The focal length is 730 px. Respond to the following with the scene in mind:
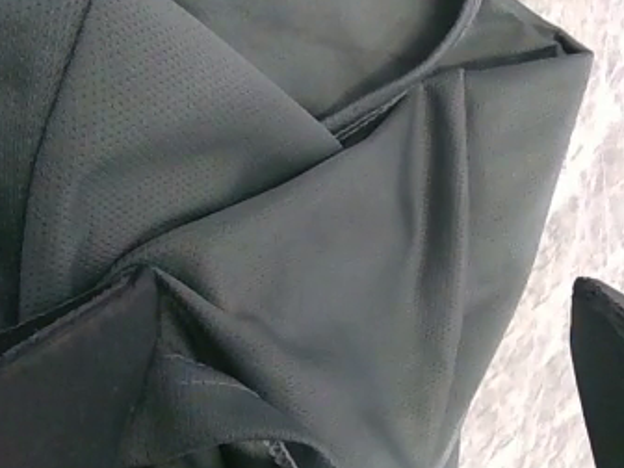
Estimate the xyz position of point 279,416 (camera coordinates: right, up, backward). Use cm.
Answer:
(-0.6, -3.7, -15.2)

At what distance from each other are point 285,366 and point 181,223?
0.130 feet

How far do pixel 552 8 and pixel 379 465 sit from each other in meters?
0.166

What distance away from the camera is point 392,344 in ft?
0.629

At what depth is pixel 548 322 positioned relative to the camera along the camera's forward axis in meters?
0.290

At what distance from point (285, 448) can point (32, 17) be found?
0.312ft

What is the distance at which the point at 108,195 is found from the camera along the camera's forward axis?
135 millimetres

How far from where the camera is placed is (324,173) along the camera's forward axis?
0.168 metres

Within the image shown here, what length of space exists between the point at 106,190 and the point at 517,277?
14.7 cm

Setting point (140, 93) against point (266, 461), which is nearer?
point (140, 93)

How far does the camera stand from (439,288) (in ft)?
0.655

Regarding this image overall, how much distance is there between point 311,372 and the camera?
0.557 ft

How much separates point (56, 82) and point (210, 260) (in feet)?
0.147

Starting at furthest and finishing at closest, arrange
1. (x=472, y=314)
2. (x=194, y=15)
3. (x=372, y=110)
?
(x=472, y=314), (x=372, y=110), (x=194, y=15)

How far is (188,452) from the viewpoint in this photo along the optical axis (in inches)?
5.60

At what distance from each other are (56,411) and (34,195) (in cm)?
3.6

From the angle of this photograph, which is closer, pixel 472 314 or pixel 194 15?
pixel 194 15

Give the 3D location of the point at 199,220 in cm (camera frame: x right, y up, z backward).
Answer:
(-2.2, 0.3, -15.0)

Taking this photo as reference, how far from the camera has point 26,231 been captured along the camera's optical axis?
0.127 meters

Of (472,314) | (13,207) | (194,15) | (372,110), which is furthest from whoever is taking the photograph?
(472,314)

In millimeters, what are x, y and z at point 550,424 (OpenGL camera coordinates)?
(103, -82, -308)

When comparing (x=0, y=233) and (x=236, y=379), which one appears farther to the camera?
(x=236, y=379)

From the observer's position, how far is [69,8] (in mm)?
122
